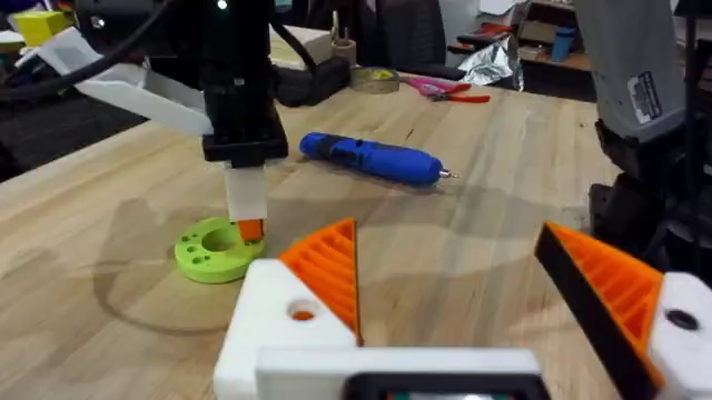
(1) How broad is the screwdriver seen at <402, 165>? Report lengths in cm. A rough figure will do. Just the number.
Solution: 4
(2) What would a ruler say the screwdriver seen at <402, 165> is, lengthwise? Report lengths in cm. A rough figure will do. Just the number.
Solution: 23
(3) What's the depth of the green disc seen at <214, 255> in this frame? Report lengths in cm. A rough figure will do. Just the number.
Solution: 39
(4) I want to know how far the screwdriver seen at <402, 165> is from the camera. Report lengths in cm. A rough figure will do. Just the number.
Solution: 53
